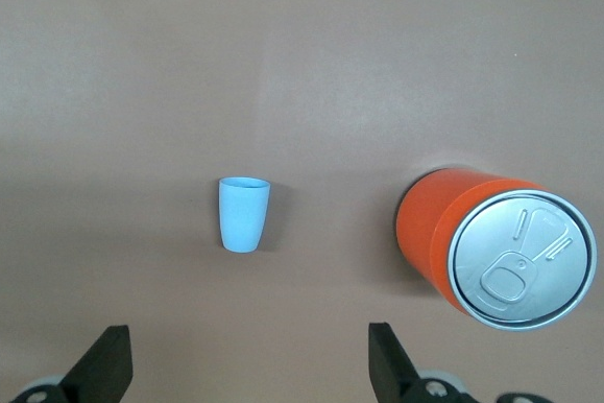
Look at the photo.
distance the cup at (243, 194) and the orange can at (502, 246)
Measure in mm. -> 337 mm
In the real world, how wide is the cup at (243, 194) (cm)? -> 7.0 cm
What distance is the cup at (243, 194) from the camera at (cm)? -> 58.9 cm
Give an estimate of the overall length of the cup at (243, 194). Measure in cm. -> 11.9 cm
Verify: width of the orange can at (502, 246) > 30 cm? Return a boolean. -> false
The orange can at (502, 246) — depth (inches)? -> 17.8 in
